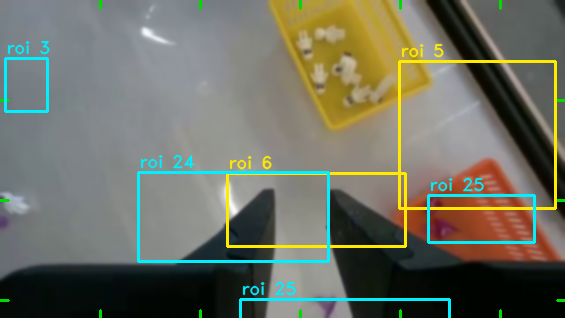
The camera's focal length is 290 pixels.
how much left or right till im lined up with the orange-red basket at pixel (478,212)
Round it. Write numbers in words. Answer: twenty-one centimetres right
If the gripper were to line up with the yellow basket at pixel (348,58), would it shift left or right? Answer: right
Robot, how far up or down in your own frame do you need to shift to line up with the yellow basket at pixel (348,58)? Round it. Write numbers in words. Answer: five centimetres up
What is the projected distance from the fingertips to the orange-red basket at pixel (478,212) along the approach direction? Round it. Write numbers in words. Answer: eighteen centimetres
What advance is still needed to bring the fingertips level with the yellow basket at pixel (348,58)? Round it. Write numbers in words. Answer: twenty-four centimetres
